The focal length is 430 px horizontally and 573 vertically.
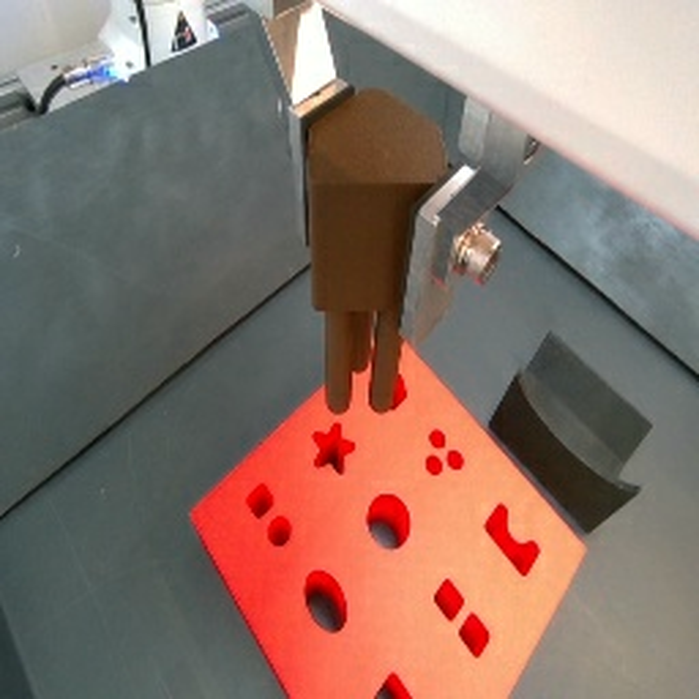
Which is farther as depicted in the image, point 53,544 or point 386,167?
point 53,544

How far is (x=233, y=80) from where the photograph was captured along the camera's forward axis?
1.483 ft

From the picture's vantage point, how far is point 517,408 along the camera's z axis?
40.2cm

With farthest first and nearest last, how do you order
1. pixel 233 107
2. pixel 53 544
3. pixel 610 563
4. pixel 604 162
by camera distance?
pixel 233 107
pixel 610 563
pixel 53 544
pixel 604 162

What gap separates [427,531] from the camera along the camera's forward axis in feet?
1.115

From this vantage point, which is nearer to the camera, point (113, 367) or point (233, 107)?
point (113, 367)

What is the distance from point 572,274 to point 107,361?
0.554 meters

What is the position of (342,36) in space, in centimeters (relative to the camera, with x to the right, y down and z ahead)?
(0.2, -27.2, 48.8)

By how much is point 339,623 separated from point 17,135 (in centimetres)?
39.7

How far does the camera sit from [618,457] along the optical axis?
0.431 metres

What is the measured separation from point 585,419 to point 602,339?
4.31 inches

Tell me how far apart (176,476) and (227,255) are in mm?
180

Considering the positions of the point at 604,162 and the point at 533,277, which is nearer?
the point at 604,162

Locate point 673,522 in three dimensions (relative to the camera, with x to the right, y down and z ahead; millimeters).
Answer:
(324, 125, 413)

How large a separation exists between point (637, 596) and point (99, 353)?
1.695 feet

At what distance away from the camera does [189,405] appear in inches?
16.88

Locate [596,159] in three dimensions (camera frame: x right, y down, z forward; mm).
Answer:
(39, -22, 64)

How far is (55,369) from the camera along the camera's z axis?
0.375 meters

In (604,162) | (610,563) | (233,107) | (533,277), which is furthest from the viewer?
(533,277)

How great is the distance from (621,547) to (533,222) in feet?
1.067

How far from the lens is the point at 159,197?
0.417 meters

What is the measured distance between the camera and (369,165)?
0.424ft

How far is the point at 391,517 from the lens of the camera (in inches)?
14.72
